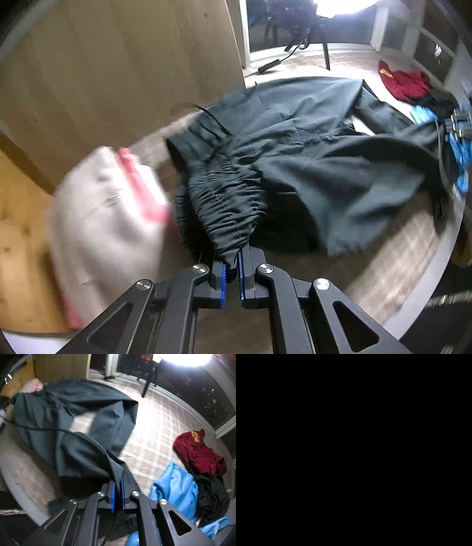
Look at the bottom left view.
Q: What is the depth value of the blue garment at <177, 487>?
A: 0.197 m
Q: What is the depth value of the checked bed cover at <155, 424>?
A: 0.284 m
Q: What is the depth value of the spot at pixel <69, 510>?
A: 0.053 m
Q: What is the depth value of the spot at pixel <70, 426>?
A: 0.244 m
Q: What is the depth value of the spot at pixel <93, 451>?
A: 0.132 m
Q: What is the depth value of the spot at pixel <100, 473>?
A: 0.124 m
